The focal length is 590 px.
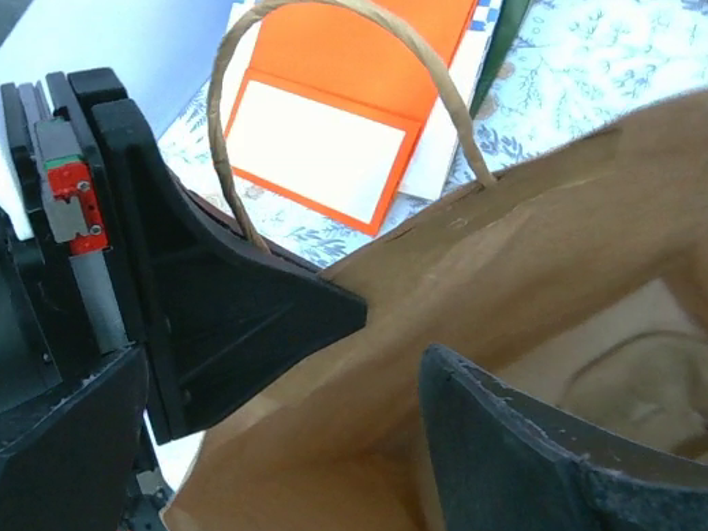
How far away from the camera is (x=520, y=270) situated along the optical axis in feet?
0.861

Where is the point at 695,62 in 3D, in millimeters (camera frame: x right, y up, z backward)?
(279, 168, -528)

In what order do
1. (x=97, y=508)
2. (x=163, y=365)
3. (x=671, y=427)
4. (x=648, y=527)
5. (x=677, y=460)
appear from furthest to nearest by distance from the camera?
1. (x=671, y=427)
2. (x=163, y=365)
3. (x=97, y=508)
4. (x=677, y=460)
5. (x=648, y=527)

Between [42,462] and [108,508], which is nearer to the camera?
[42,462]

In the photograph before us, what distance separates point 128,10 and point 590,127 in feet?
1.517

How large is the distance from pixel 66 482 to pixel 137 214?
2.46 inches

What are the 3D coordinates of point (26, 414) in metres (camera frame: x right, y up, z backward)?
(-0.054, -0.025, -0.091)

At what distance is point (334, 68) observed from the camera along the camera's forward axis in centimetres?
57.8

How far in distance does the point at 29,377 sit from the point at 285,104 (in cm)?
50.2

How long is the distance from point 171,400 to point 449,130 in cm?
43.1

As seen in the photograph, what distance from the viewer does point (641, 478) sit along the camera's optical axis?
0.070 meters

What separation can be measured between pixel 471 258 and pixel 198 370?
0.112m

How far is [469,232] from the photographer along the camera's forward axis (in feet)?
0.725

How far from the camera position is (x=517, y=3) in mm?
556

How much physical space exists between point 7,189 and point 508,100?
521 millimetres

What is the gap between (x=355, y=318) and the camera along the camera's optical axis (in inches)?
8.37

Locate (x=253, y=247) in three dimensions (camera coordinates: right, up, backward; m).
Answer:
(-0.031, 0.005, -0.179)

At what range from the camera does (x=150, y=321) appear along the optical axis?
5.75 inches

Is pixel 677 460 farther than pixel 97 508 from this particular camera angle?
No

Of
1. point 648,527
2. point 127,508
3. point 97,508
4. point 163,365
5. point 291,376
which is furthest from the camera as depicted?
point 127,508

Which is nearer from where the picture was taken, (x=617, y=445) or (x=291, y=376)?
(x=617, y=445)

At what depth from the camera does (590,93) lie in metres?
0.545

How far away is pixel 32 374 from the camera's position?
0.135 m
